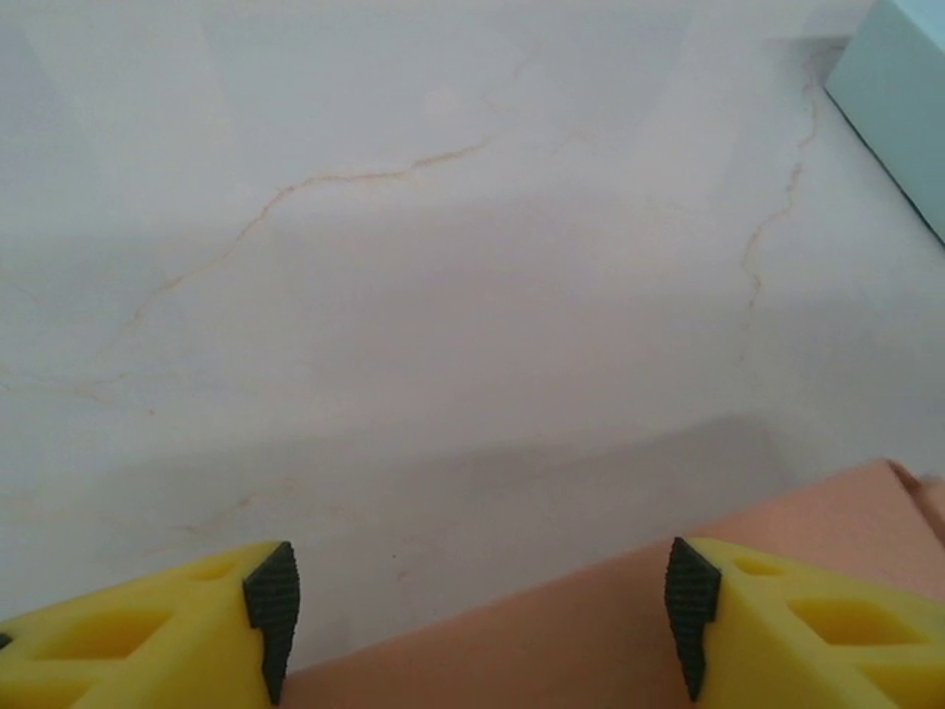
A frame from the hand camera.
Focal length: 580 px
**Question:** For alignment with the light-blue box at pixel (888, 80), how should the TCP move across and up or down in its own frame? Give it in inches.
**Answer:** Move the gripper 6.1 inches right and 2.8 inches up.

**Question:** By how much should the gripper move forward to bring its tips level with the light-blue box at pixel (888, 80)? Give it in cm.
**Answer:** Around 17.4 centimeters forward.

